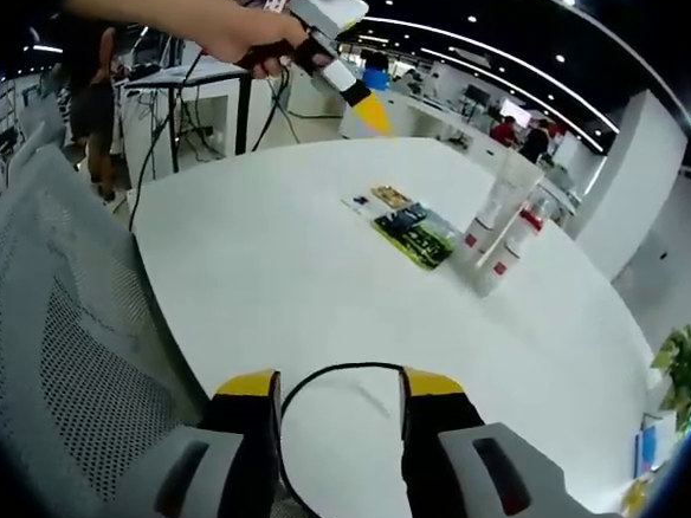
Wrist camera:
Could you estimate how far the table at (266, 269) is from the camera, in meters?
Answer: 0.274m
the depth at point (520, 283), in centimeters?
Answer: 39.3cm
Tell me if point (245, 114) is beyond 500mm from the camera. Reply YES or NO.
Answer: YES
